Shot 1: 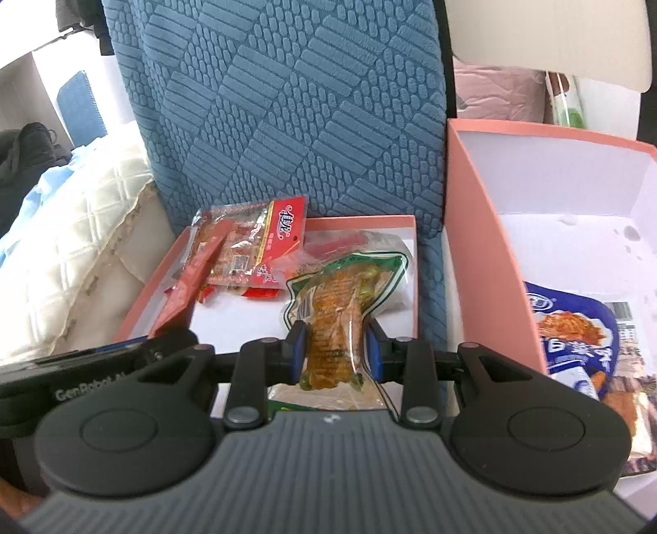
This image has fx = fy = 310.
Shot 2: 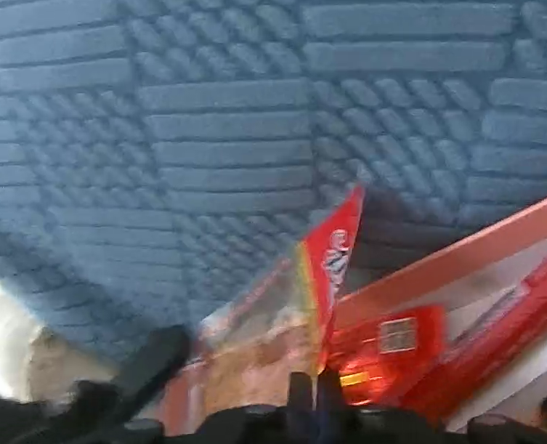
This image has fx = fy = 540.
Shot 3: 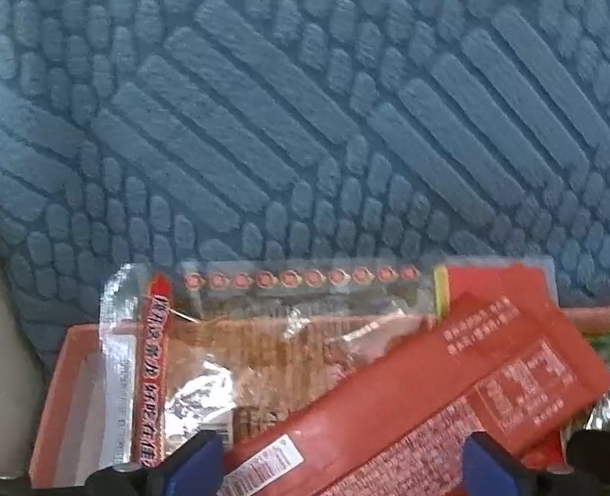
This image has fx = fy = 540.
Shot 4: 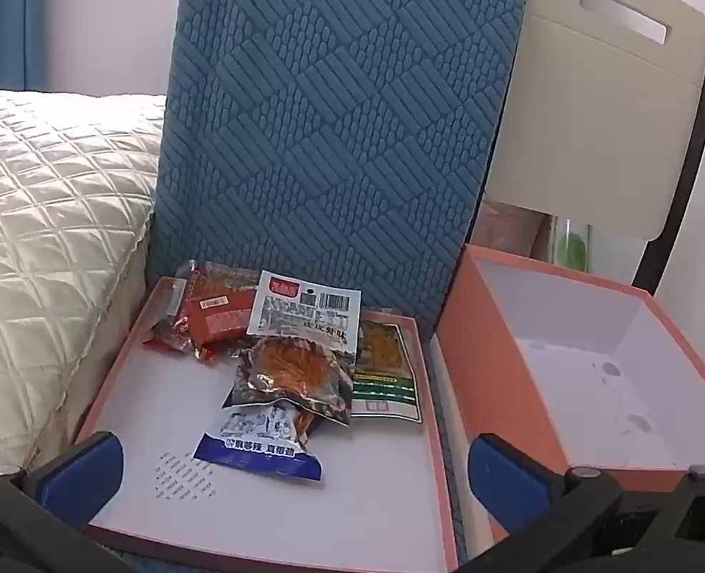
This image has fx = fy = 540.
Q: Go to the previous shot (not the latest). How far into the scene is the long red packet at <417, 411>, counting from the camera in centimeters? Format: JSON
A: {"value_cm": 16.0}
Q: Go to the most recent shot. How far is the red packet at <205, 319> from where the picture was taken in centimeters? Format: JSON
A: {"value_cm": 57.4}
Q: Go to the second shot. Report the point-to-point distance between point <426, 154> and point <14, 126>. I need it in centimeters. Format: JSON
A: {"value_cm": 15.6}
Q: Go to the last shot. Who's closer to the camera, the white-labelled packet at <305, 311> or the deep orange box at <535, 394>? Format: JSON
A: {"value": "deep orange box"}
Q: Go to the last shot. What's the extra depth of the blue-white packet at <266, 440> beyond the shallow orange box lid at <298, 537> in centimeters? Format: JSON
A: {"value_cm": 6.4}
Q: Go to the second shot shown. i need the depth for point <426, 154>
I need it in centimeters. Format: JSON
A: {"value_cm": 16.7}
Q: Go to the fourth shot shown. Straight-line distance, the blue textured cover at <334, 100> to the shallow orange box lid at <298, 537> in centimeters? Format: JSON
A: {"value_cm": 42.9}
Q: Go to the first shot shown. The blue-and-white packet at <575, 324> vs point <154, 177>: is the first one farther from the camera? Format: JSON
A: {"value": false}
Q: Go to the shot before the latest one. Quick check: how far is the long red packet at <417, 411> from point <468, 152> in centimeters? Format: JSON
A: {"value_cm": 8.6}
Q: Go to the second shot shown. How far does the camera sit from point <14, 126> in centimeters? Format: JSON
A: {"value_cm": 19.6}
